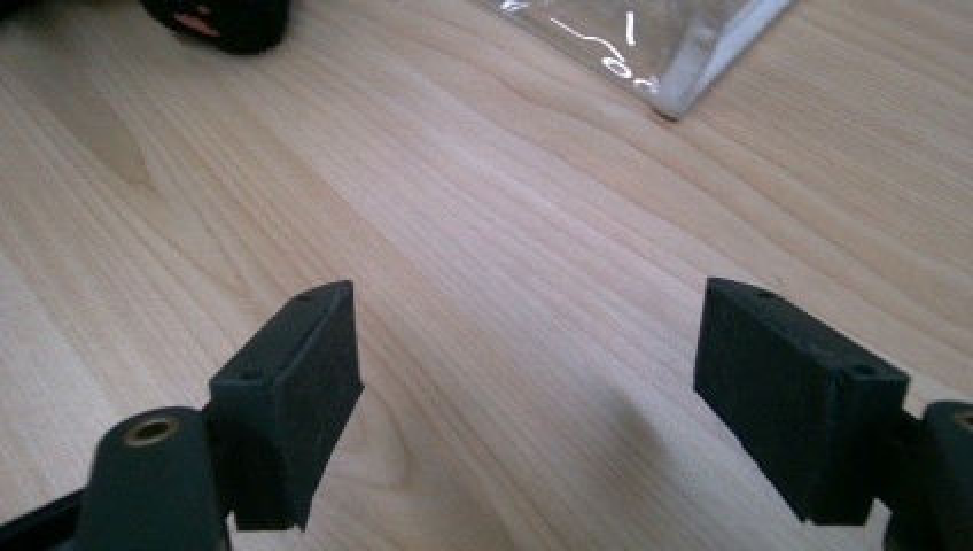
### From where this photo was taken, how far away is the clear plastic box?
7.0 inches

